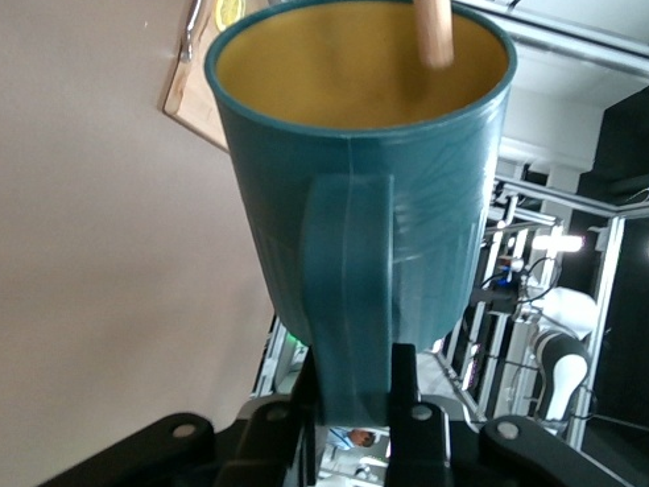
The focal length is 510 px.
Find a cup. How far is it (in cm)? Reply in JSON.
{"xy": [364, 149], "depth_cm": 10.0}
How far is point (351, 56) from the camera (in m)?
0.163
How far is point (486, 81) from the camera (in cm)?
14.4
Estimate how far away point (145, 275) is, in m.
0.655
